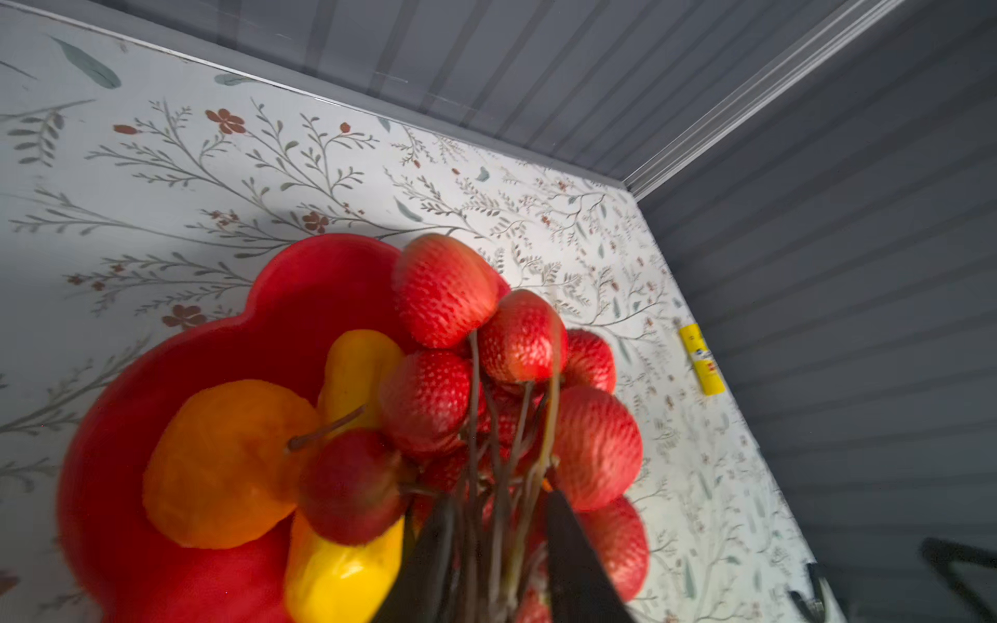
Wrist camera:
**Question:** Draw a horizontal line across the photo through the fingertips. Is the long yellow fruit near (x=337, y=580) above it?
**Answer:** No.

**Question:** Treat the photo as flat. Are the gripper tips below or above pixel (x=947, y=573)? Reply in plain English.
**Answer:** The gripper tips appear above pixel (x=947, y=573) in the photo.

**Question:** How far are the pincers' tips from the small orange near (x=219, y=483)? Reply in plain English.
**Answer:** Distance from the fingertips to the small orange near (x=219, y=483): 9.4 cm.

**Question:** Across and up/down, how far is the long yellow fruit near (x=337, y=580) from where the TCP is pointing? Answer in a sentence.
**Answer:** In its own frame, the gripper should go toward the long yellow fruit near (x=337, y=580) by 5.7 cm left and 4.8 cm down.

